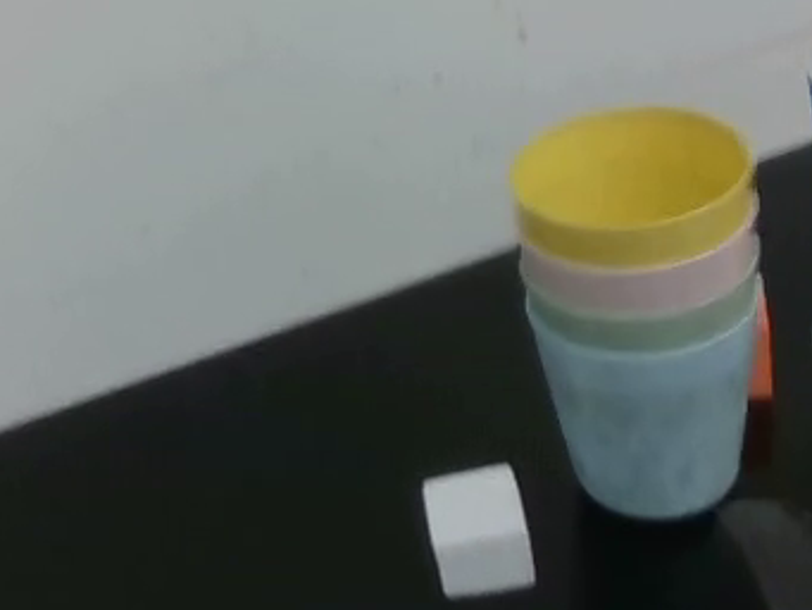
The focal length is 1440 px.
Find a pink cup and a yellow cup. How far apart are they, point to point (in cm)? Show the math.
Pink cup: at (677, 287), depth: about 46.7 cm
Yellow cup: at (639, 184), depth: about 51.1 cm
Gap in the image plane: about 3.5 cm
Depth gap = 51.1 - 46.7 = 4.4 cm
Straight-line distance = sqrt(gap in the image plane^2 + depth gap^2) = sqrt(3.5^2 + 4.4^2) = 5.6 cm
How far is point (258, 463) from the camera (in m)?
0.618
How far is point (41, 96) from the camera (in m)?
0.609
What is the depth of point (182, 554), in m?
0.579
